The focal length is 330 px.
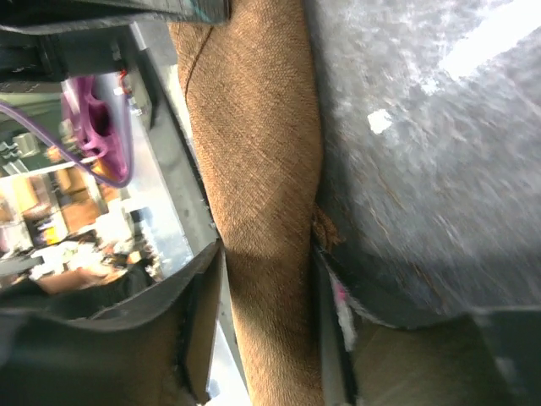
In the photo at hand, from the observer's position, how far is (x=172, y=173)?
358mm

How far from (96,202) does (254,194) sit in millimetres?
3887

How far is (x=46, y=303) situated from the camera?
901mm

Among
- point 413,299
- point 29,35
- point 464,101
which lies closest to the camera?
point 464,101

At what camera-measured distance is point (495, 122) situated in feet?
0.24

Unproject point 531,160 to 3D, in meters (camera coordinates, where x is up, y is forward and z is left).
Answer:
(0.009, 0.070, -0.056)

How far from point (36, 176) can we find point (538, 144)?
4.23m

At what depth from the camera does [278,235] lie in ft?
0.40

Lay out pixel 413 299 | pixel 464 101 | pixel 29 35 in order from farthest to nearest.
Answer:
pixel 29 35 > pixel 413 299 > pixel 464 101

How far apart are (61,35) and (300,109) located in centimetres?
30.7

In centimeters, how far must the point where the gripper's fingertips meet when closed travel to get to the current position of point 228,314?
21.2

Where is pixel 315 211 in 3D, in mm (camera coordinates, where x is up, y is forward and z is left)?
(-3, 137, -19)

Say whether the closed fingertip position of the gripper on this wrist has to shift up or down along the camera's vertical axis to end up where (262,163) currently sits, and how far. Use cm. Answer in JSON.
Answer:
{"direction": "up", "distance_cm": 3.5}

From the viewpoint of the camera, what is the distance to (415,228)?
0.10 m

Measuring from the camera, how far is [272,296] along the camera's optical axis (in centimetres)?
12.5

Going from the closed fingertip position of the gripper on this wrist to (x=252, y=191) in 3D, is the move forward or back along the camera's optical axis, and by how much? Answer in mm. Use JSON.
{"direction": "back", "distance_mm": 26}

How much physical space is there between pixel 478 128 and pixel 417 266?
4.8 cm

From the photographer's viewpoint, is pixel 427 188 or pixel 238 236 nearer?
pixel 427 188

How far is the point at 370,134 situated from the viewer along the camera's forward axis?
0.11 metres

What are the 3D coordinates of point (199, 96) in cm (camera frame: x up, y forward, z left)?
(4.3, 13.2, 2.8)

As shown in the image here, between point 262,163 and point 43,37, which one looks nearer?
point 262,163

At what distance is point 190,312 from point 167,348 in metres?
0.02

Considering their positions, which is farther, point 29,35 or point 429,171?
point 29,35

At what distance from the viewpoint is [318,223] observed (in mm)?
136

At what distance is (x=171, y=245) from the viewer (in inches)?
20.35

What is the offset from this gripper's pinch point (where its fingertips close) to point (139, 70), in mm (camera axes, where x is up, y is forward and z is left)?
(151, 172, 125)

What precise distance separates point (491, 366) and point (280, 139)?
0.307 feet
